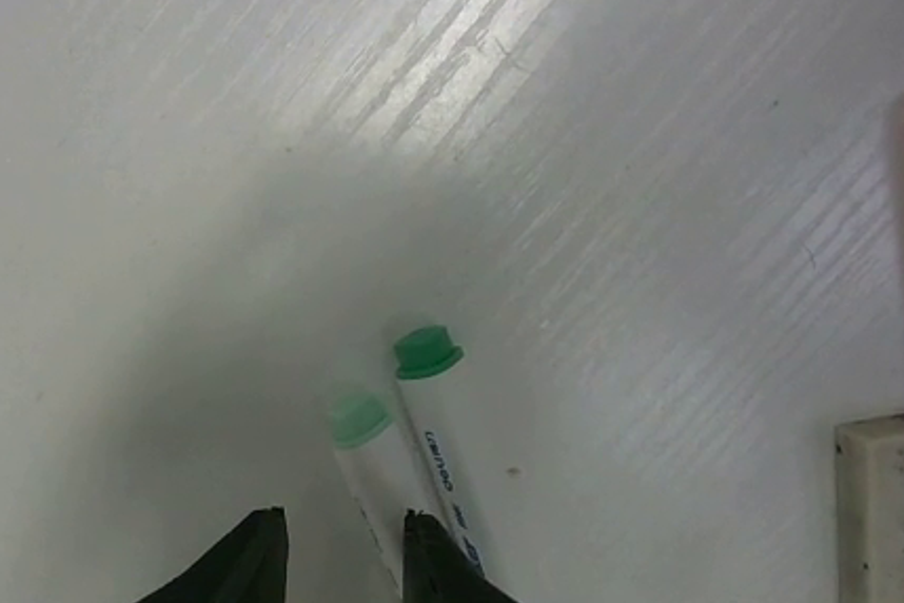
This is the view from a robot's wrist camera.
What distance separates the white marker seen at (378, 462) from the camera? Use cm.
15.9 cm
